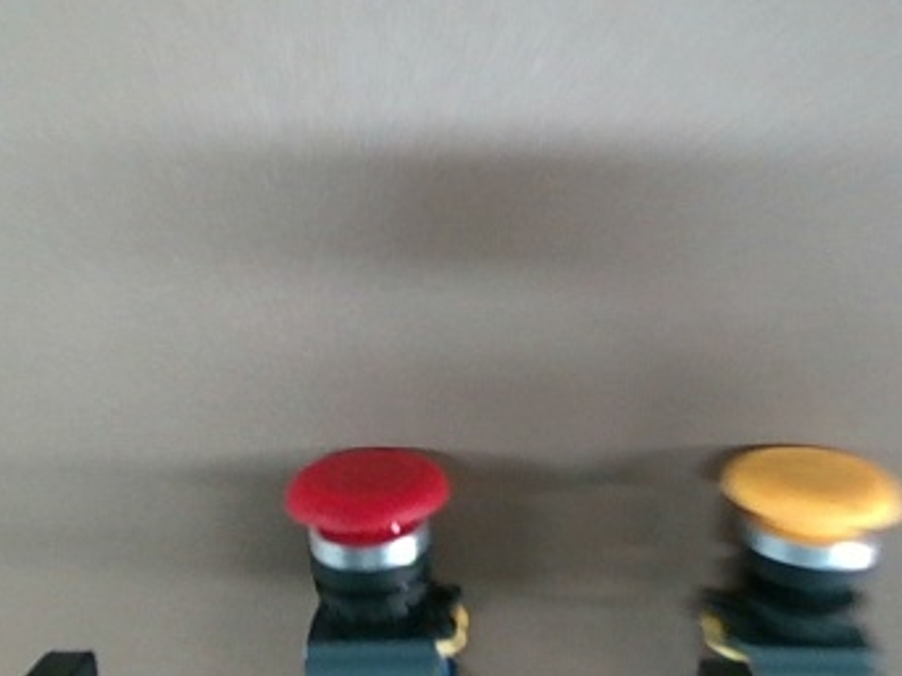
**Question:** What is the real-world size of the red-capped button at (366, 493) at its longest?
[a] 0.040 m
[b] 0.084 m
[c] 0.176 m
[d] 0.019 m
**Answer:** [a]

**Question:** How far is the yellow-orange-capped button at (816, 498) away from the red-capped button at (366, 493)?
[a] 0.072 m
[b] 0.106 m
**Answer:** [b]

